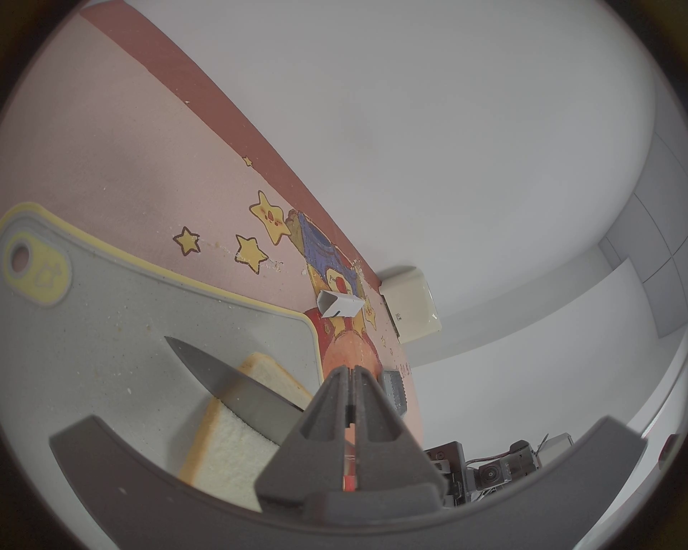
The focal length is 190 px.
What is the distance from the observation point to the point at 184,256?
9.9 centimetres

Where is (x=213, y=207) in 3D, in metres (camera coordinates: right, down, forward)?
(-0.111, -0.058, 0.133)

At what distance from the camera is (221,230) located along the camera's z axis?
0.136 metres

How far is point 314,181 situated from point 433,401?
58.65 inches

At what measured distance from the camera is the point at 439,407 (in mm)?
1064

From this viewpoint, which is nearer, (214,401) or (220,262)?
(214,401)

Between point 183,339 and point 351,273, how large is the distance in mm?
360

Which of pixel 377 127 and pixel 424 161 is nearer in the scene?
pixel 377 127

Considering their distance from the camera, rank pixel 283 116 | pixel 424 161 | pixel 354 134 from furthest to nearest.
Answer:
pixel 424 161, pixel 354 134, pixel 283 116

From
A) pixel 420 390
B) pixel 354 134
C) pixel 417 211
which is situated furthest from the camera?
pixel 420 390

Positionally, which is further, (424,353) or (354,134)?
(424,353)

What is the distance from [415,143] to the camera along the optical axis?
302 mm

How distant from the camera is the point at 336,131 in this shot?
0.272 m

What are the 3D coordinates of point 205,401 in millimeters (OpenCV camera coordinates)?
(-76, 68, 75)

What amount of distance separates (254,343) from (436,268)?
0.753 metres

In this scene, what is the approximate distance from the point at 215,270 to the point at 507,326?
1.666 meters

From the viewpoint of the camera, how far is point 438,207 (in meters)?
0.454

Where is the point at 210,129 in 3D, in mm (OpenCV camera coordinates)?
(-148, -161, 144)

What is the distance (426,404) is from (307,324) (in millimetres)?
1412

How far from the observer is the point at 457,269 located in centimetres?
76.5

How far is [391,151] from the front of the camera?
31.5 centimetres

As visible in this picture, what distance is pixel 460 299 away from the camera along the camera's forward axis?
112.7 centimetres

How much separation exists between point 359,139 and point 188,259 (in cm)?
32.7
